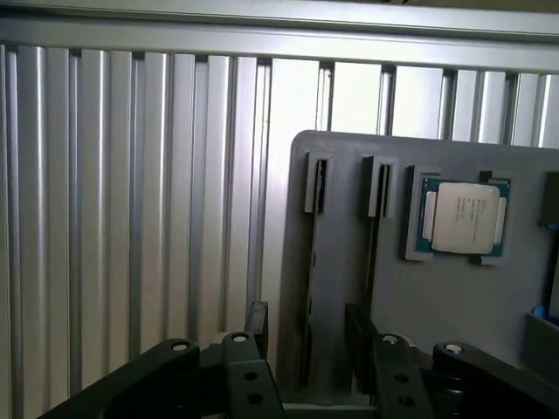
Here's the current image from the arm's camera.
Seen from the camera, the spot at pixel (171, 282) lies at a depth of 226 mm.
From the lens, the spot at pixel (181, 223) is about 223 mm away.
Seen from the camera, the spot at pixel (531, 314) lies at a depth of 221 mm.
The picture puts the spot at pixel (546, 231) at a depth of 220 mm.
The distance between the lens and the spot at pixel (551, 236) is 220 mm.
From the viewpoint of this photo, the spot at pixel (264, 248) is 225 mm away.
